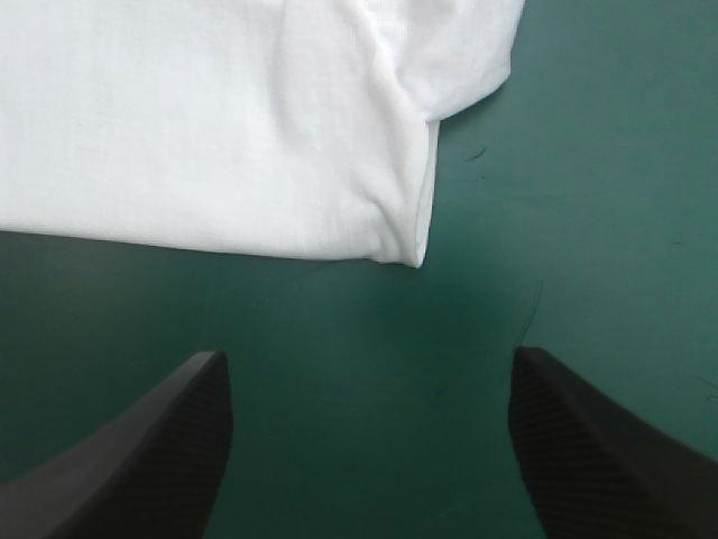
Does the surface at (x=183, y=383) fall at a range of less than 4 cm from the camera?
nope
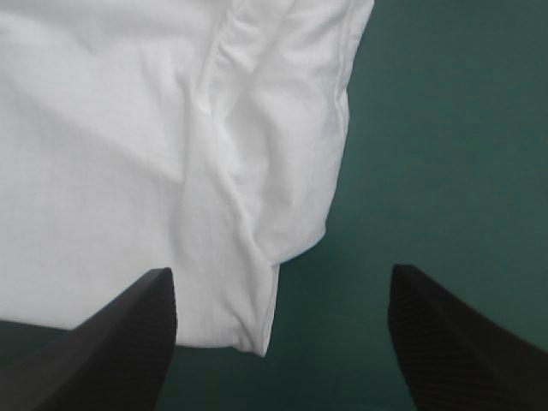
Does the surface at (x=510, y=379) fall at a range of less than 10 cm from the camera?
yep
